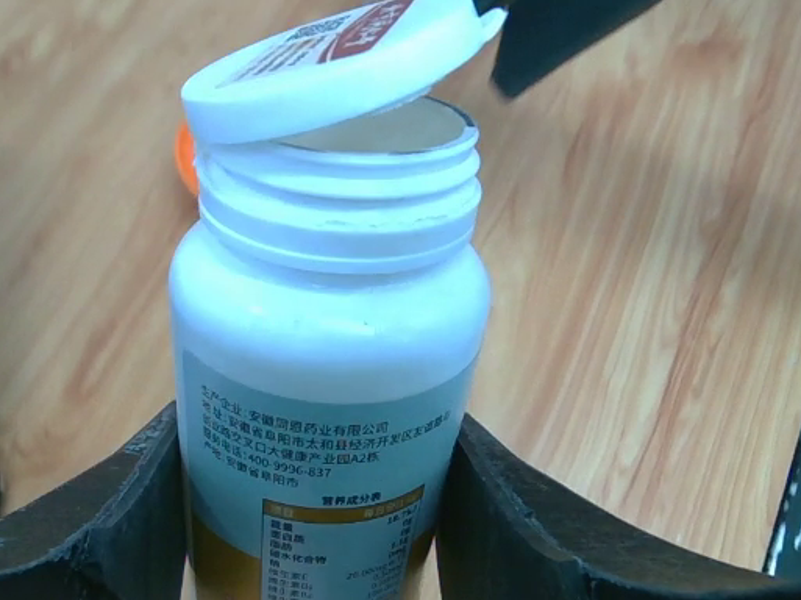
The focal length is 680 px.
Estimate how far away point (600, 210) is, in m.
0.407
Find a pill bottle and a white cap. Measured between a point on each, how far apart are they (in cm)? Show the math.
Pill bottle: at (328, 275), depth ≈ 8.5 cm
White cap: at (359, 61), depth ≈ 7.3 cm
Difference in the image plane ≈ 2.3 cm
Depth difference = 8.5 - 7.3 = 1.2 cm
Straight-line distance = sqrt(difference in the image plane^2 + depth difference^2) = sqrt(2.3^2 + 1.2^2) = 2.6 cm
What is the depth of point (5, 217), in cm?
43.5
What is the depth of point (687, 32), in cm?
45.5
